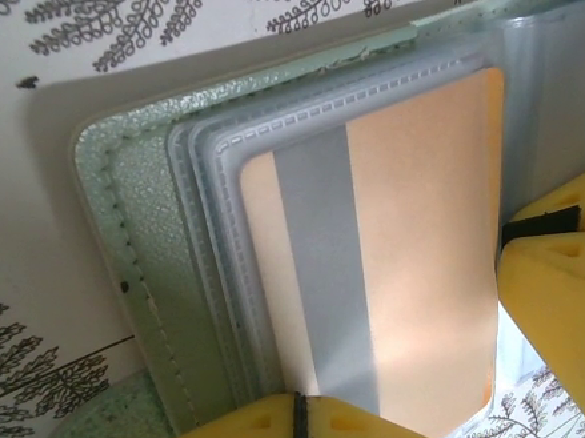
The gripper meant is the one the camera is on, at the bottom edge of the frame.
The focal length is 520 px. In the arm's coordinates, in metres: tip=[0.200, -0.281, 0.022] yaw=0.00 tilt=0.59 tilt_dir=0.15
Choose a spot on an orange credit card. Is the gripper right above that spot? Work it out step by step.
Orange credit card: pixel (419, 258)
Where the gripper would land: (270, 393)
Gap right in the picture ≈ 0.026 m
Gap up in the picture ≈ 0.026 m
Picture right, in the arm's axes = (cos(yaw), sin(yaw)) = (cos(0.00), sin(0.00)) = (1.000, 0.000)
Picture up, in the arm's axes = (-sin(yaw), cos(yaw)) = (0.000, 1.000)
Move = gap right × picture right + gap up × picture up = 0.026 × (1.000, 0.000) + 0.026 × (0.000, 1.000) = (0.026, 0.026) m
Target = tip + move = (0.200, -0.281) + (0.026, 0.026) = (0.226, -0.255) m
Distance to move = √(0.026² + 0.026²) = 0.037 m
Lined up (within 0.02 m)? 0.037 ≥ 0.02, so no
